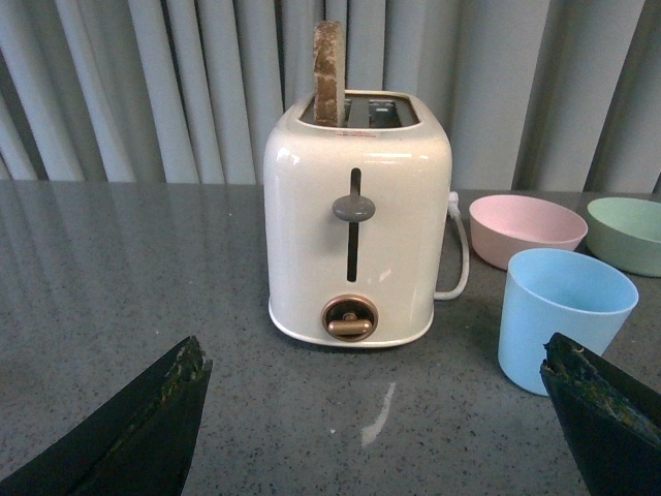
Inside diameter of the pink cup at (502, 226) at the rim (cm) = 11
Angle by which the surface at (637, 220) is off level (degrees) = 65
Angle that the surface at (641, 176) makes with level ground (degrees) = 81
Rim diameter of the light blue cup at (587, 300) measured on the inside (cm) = 7
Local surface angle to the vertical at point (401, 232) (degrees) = 1
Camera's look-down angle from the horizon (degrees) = 29
